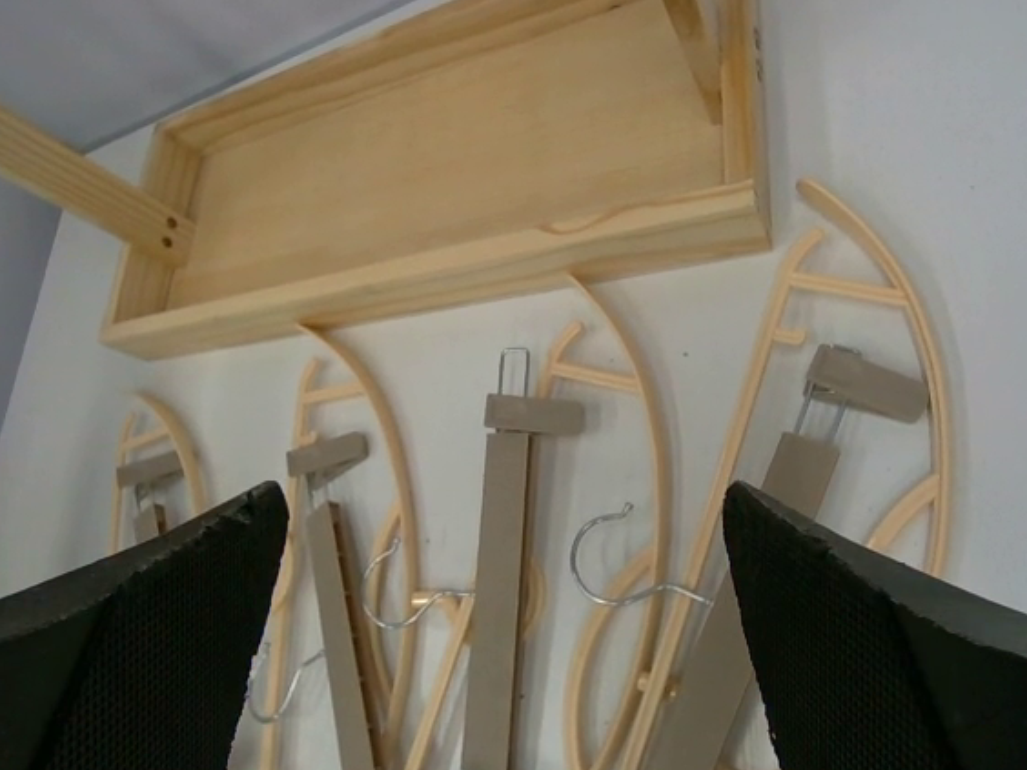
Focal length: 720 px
> How wide is the straight brown-grey clamp bar @ x=840, y=379 where the fingers would close on it?
Roughly 0.024m.
